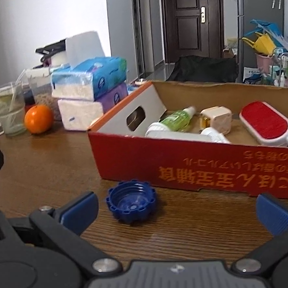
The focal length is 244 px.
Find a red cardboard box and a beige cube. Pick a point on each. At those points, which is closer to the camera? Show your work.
Red cardboard box: at (230, 169), depth ≈ 24.8 cm
Beige cube: at (218, 120), depth ≈ 37.5 cm
Compare the depths: 24.8 < 37.5
Closer: red cardboard box
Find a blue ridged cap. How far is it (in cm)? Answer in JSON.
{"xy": [132, 201], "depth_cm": 25.3}
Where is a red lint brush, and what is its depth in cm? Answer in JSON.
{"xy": [267, 126], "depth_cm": 34.6}
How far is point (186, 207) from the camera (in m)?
0.256
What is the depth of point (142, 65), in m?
3.695
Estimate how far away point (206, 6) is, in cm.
402.2
